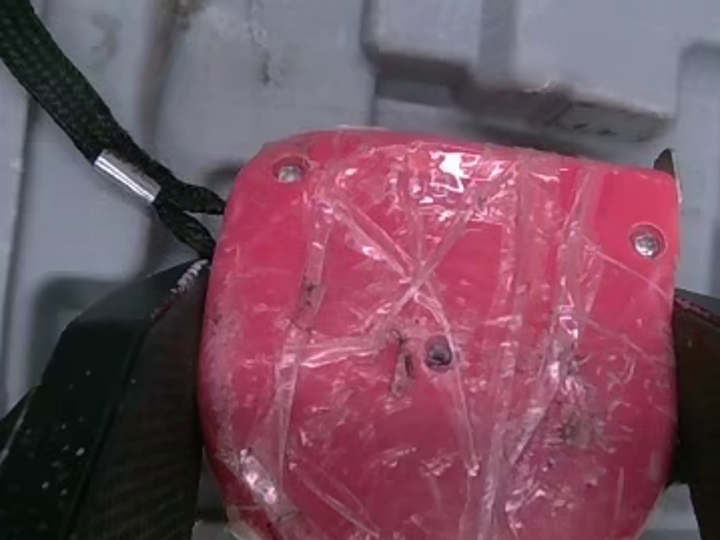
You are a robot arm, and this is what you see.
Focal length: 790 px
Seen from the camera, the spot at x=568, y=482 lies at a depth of 8.6 cm.
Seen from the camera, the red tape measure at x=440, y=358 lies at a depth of 8.8 cm.
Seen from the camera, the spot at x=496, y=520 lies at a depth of 8.4 cm.
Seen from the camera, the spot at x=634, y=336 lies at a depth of 9.1 cm.
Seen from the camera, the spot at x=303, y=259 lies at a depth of 9.1 cm.
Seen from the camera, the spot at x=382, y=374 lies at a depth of 8.7 cm.
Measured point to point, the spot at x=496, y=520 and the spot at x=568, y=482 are 0.9 cm apart.
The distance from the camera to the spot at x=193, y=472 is 9.0 cm.
